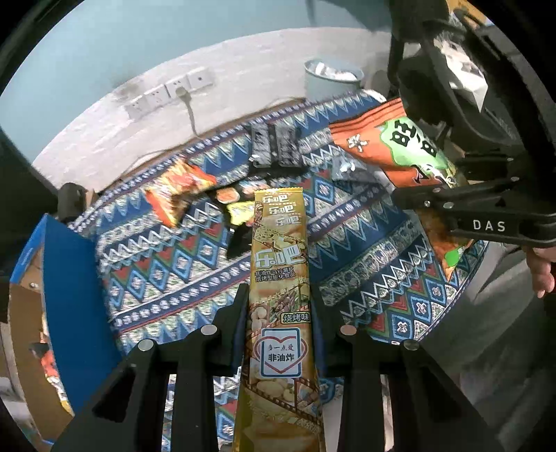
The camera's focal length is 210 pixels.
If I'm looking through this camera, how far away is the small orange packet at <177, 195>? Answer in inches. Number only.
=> 9.6
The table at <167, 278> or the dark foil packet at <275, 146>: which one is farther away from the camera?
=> dark foil packet
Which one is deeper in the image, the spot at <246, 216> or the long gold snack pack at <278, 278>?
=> spot at <246, 216>
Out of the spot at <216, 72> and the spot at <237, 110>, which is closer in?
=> spot at <216, 72>
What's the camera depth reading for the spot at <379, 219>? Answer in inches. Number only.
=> 10.7
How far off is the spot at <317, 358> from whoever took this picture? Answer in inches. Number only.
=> 2.9
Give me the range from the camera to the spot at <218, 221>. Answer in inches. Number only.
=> 10.9
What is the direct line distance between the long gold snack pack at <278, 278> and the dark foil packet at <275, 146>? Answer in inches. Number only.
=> 8.8
